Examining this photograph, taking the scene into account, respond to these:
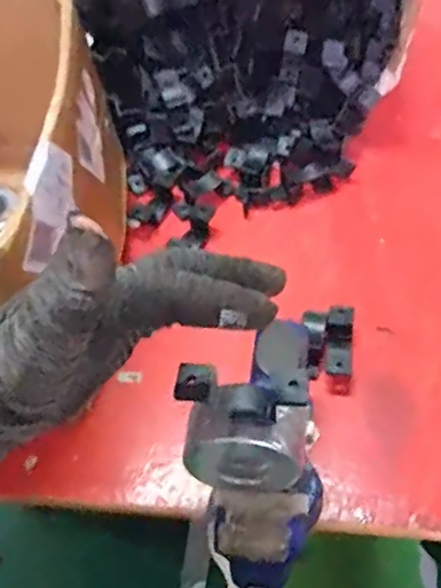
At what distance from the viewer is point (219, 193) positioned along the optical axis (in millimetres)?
624

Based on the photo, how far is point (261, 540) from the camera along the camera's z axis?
332 millimetres

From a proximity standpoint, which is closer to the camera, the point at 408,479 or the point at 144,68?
the point at 408,479

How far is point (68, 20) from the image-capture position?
0.501 meters

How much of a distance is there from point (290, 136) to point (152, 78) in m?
0.144

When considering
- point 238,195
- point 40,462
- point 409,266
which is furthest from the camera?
point 238,195

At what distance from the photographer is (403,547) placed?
20.64 inches

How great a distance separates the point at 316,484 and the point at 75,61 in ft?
1.123

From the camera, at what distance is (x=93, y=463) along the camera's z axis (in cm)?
48.5

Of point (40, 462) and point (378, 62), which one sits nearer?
point (40, 462)

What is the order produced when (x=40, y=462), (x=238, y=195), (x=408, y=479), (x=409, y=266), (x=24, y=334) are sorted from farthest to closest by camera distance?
1. (x=238, y=195)
2. (x=409, y=266)
3. (x=40, y=462)
4. (x=408, y=479)
5. (x=24, y=334)

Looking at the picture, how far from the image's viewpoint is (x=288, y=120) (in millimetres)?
633

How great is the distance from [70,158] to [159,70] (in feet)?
0.813

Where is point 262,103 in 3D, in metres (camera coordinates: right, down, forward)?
(0.043, -0.179, 0.639)

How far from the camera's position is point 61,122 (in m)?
0.434

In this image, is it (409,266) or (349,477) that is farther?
(409,266)

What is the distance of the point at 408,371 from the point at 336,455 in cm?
9.6

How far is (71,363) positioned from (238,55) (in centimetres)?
47.7

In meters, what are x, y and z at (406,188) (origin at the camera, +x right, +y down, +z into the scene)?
(0.179, -0.099, 0.616)

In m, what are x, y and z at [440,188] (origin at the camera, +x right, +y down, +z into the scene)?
(0.212, -0.100, 0.615)

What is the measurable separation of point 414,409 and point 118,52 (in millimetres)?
447

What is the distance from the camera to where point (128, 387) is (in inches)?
20.13

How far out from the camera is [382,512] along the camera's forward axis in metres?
0.421
